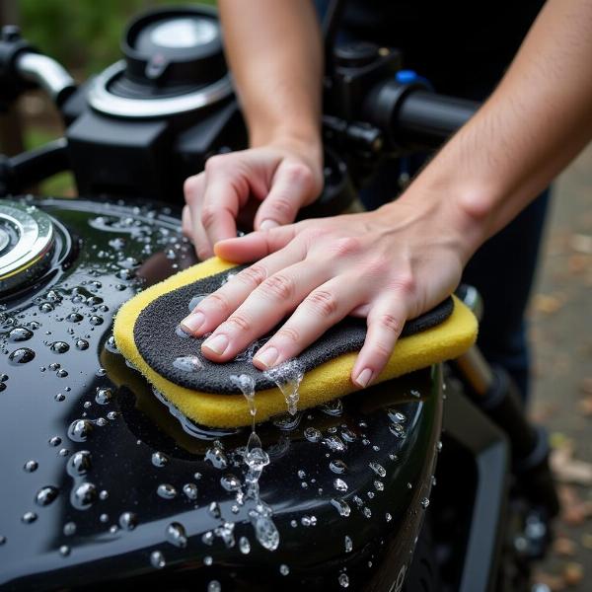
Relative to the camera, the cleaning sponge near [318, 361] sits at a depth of 70cm.
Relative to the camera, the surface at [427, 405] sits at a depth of 74cm.
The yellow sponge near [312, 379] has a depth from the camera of 70cm.
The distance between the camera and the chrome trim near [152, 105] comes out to 93cm.
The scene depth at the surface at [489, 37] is 115cm.
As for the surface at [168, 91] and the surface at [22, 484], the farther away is the surface at [168, 91].
